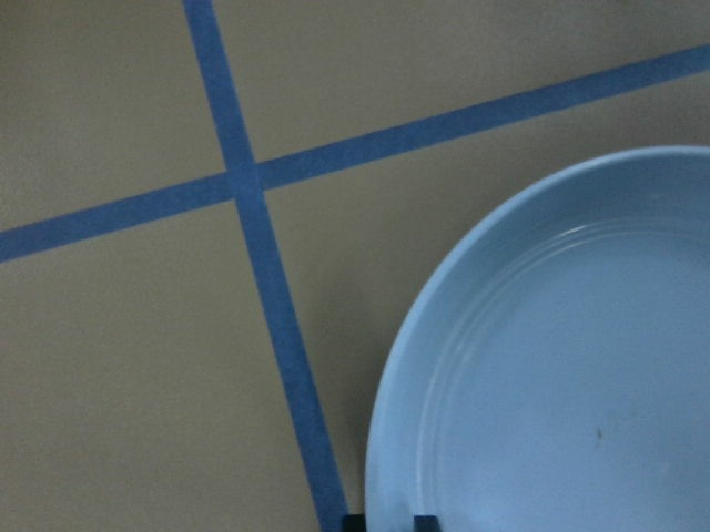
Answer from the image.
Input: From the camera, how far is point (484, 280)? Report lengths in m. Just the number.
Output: 0.180
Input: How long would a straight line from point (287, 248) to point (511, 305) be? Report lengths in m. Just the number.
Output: 0.084
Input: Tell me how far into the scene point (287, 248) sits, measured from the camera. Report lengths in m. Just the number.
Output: 0.194
